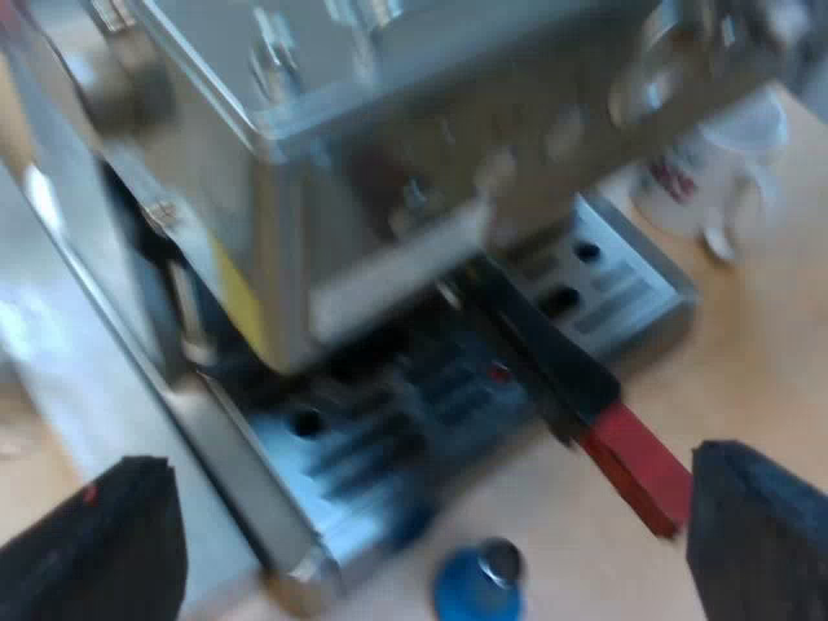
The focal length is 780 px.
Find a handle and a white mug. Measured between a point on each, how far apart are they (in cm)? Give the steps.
Handle: at (719, 229), depth ≈ 59.8 cm
White mug: at (688, 193), depth ≈ 57.9 cm
Gap across the image ≈ 3.8 cm
Depth gap = 59.8 - 57.9 = 1.9 cm
Distance = √(gap across the image² + depth gap²) = √(3.8² + 1.9²) = 4.2 cm
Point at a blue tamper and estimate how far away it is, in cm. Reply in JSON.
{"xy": [479, 581], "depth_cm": 39.1}
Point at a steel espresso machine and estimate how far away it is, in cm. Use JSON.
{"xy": [331, 223], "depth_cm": 20.4}
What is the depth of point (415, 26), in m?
0.194
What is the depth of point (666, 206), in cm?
60.0
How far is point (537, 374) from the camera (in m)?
0.304
